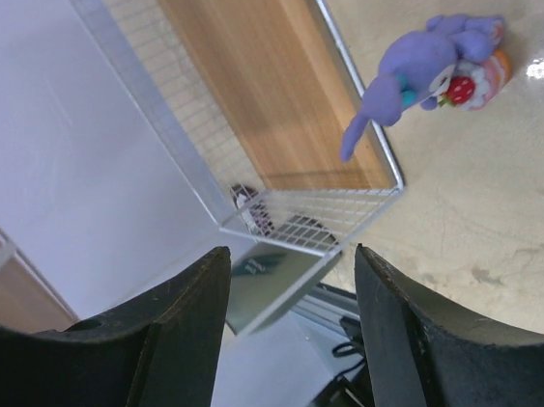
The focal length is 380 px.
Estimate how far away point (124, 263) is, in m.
0.556
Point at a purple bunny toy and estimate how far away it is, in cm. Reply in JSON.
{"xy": [416, 66], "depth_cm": 15.4}
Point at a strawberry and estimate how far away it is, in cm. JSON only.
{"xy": [462, 88], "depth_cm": 16.9}
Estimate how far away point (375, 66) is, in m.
0.234
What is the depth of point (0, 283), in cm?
25.1
